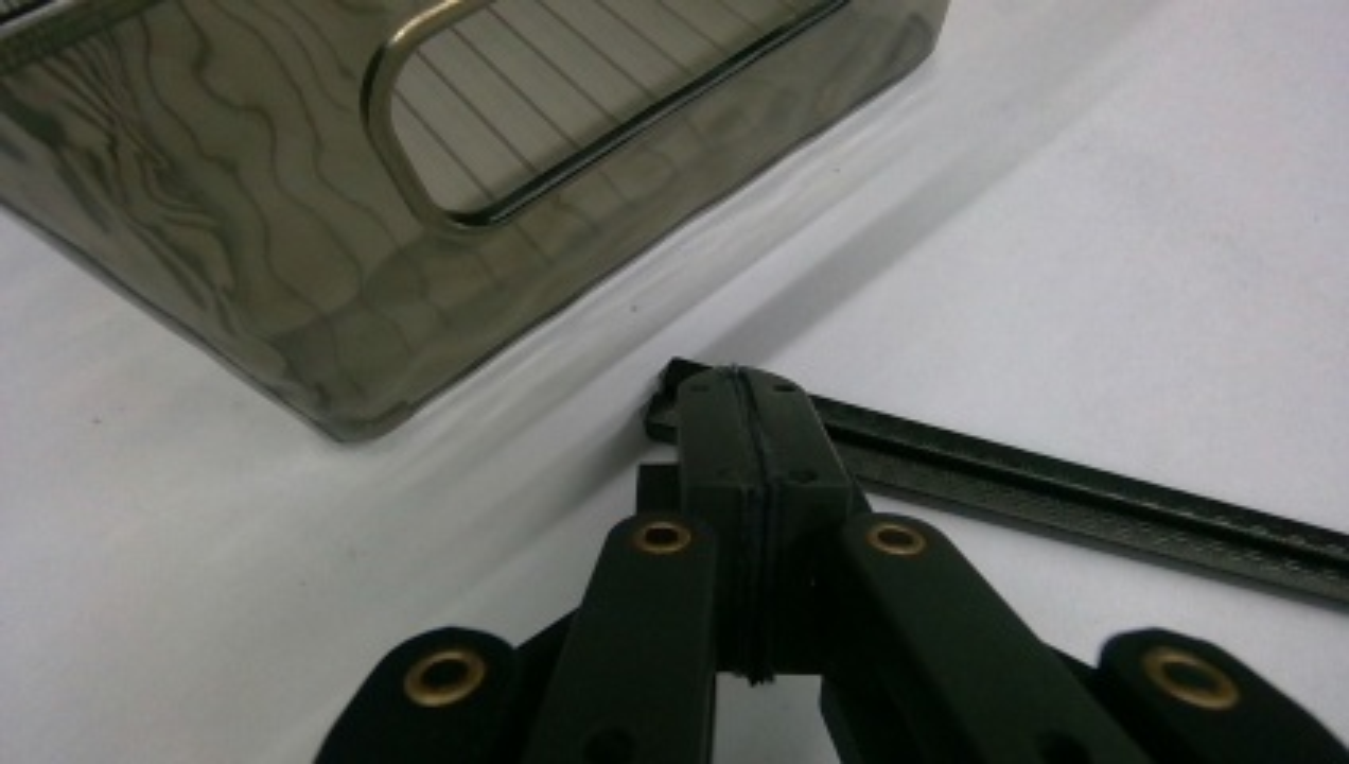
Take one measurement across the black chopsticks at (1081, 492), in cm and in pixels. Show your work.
Real size ≈ 1.2 cm
Edges: (1070, 536), (1088, 468)
Apparent size = √((1088 - 1070)² + (536 - 468)²) = 70 px
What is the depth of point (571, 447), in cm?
12.1
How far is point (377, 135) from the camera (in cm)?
7.9
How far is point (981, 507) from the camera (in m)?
0.094
